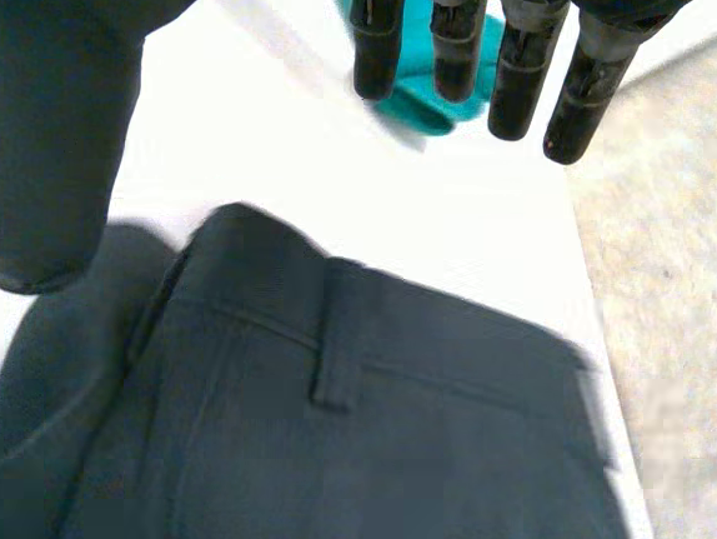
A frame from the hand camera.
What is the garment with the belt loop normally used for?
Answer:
It is normally worn to cover the lower body.
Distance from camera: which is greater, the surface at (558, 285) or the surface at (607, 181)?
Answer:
the surface at (607, 181)
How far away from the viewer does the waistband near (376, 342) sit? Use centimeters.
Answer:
28.8 cm
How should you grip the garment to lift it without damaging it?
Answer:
Gently pinch the thick waistband edge.
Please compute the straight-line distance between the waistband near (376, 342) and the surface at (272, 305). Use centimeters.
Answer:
7.5 cm
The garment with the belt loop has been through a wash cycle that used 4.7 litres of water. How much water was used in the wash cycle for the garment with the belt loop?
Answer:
The wash cycle used 4.7 litres of water.
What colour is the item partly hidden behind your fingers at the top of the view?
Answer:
It is teal.
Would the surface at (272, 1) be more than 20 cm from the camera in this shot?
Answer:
yes
